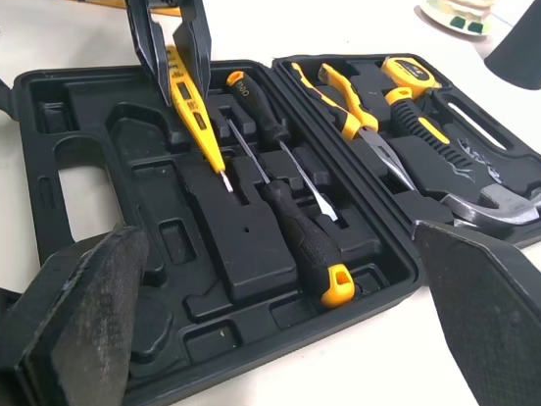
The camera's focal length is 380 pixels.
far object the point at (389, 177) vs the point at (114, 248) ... the point at (389, 177)
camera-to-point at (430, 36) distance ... 53.5cm
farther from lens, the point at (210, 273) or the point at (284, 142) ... the point at (284, 142)
